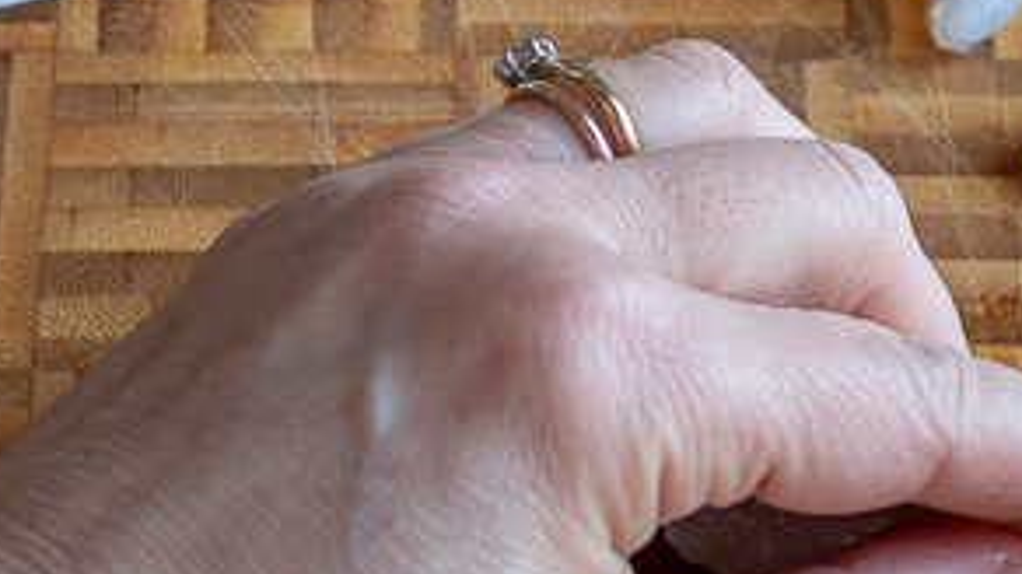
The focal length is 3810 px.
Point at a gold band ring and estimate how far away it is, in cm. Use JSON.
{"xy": [568, 96], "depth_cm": 48.6}
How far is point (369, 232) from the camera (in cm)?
45.8
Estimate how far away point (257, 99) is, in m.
0.53
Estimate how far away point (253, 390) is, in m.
0.45
